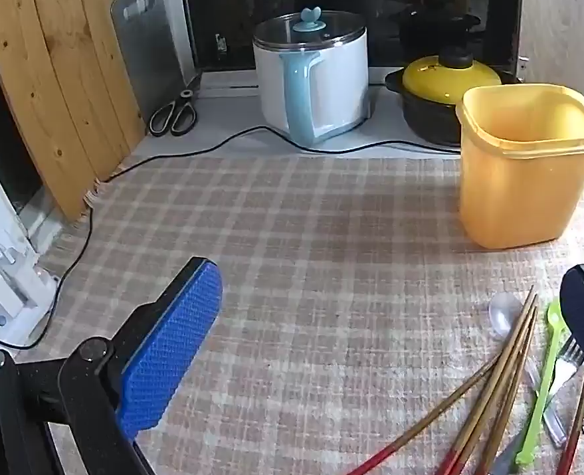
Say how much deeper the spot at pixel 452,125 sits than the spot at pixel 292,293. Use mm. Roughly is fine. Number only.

89

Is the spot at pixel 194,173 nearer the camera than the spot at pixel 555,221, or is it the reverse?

spot at pixel 555,221

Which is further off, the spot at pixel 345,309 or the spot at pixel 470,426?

spot at pixel 345,309

